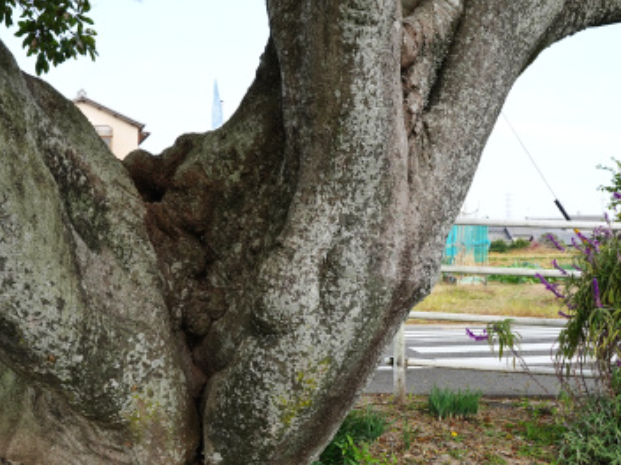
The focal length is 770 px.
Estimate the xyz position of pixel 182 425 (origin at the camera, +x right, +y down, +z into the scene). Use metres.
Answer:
(-0.59, 0.89, 3.51)

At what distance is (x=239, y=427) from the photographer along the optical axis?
3.33 meters

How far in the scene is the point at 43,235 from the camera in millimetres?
3044

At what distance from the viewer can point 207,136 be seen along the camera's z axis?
3861 mm

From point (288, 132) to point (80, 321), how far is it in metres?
1.20

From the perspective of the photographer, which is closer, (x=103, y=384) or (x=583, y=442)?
(x=103, y=384)

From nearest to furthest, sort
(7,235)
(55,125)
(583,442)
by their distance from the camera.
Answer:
1. (7,235)
2. (55,125)
3. (583,442)

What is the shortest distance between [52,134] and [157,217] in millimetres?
651

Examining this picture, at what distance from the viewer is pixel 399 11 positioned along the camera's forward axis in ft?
10.4

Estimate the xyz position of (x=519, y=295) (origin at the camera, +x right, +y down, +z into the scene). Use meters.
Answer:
(4.58, 1.41, 18.13)

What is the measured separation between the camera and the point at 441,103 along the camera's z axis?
11.6 ft

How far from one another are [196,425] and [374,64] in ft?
5.97

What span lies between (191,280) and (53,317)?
800 millimetres

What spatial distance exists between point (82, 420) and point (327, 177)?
1608 millimetres

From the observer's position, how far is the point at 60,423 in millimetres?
3682

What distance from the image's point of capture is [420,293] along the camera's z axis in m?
3.47

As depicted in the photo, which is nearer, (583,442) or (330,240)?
(330,240)

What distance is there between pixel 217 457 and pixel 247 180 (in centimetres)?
129

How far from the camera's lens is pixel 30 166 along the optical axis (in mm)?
3063

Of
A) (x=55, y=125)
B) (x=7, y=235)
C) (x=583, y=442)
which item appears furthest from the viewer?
(x=583, y=442)

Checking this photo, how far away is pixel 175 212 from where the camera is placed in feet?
12.2

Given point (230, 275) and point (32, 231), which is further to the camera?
point (230, 275)

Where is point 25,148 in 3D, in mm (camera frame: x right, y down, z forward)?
(-1170, -348, 3063)
